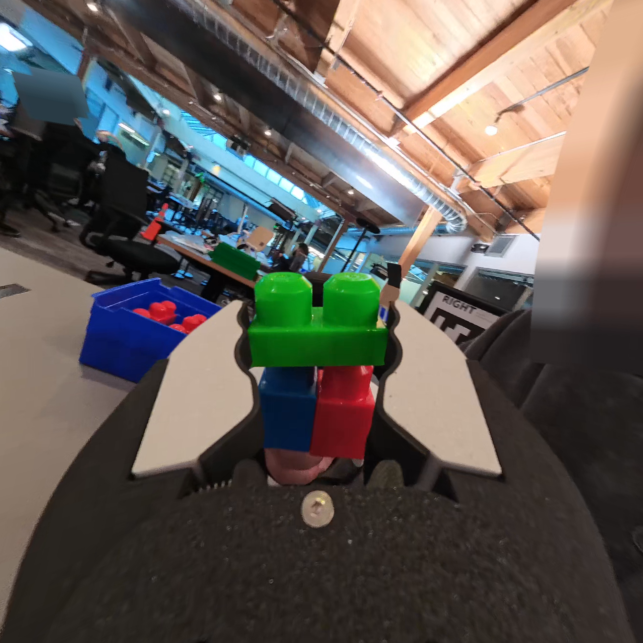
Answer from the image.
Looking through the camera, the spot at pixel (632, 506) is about 0.22 m away.
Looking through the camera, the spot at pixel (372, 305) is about 0.12 m away.
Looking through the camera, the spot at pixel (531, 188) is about 3.63 m away.
